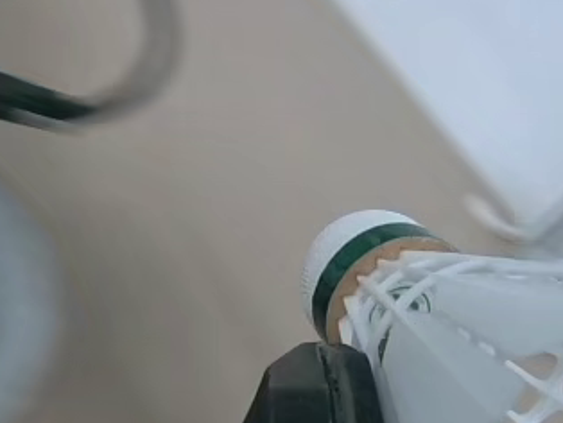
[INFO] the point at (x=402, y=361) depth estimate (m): 0.080
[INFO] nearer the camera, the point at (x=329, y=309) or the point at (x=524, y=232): point at (x=329, y=309)
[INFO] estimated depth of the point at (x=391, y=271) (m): 0.095
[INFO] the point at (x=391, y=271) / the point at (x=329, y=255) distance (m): 0.014
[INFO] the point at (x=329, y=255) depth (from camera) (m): 0.107
